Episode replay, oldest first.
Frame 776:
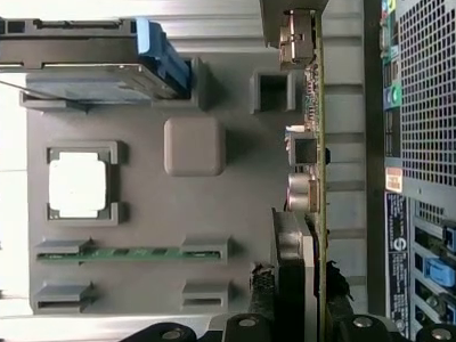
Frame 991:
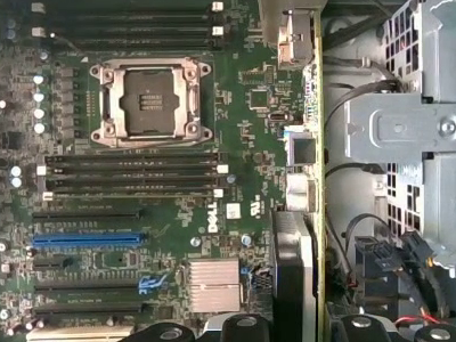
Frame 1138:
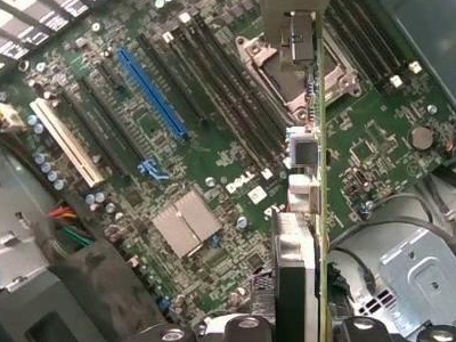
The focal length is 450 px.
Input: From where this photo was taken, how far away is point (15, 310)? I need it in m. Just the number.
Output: 0.262
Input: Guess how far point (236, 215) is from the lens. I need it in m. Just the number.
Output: 0.393
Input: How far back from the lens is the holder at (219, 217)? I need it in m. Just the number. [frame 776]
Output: 0.366
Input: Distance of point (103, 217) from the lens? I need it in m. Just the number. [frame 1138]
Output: 0.399
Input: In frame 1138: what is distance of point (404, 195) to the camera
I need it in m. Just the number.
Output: 0.344
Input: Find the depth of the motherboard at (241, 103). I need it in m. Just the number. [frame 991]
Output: 0.388
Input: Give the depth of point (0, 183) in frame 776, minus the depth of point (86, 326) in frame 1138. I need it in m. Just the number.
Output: 0.099
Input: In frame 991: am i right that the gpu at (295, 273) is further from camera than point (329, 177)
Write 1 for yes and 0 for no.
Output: 0
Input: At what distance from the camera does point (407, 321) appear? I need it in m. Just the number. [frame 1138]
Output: 0.324
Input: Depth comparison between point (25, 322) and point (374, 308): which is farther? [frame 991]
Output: point (25, 322)
